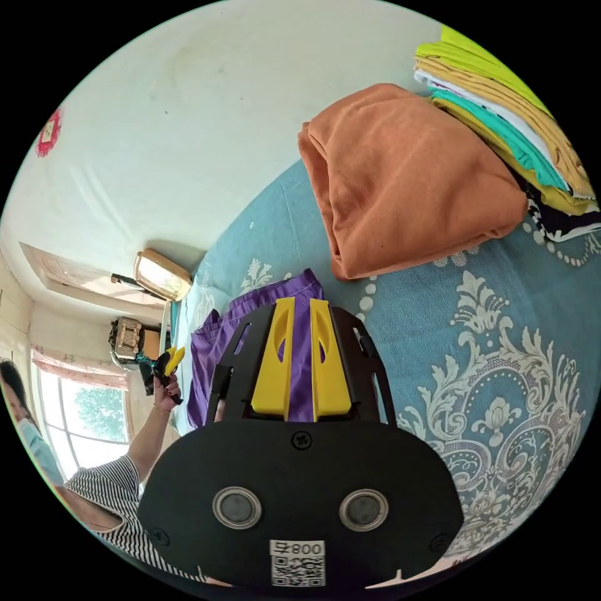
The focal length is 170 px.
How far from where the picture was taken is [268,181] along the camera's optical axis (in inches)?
21.90

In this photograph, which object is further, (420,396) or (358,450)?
(420,396)

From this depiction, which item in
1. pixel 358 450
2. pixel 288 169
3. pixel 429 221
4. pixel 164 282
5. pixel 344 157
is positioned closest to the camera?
pixel 358 450

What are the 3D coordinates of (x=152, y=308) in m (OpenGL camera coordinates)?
(-2.112, -0.045, -1.929)

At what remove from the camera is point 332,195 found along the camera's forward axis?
0.226 meters

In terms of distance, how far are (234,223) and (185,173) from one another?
306 mm

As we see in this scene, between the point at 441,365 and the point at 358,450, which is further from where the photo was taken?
the point at 441,365

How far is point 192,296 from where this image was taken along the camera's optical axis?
946 mm

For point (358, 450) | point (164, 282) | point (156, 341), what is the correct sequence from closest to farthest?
1. point (358, 450)
2. point (164, 282)
3. point (156, 341)

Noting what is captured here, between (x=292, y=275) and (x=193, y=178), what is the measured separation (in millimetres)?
581

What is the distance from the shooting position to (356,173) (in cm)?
20.7

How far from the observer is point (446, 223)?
0.131 m

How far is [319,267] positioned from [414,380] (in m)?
0.258

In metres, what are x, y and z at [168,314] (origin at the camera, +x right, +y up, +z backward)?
(-1.067, -0.075, -1.157)

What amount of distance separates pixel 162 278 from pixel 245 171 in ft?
3.000

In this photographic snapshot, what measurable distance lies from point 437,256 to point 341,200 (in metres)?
0.152

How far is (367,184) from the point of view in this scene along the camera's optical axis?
20.3cm

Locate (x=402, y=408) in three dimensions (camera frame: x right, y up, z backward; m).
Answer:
(0.135, -0.139, -0.188)

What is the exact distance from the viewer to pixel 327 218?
0.880 feet

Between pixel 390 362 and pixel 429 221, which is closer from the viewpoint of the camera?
pixel 429 221

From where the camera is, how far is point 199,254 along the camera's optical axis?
0.926 metres

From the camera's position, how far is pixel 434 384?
0.168 meters

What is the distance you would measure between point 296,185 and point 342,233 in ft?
1.089
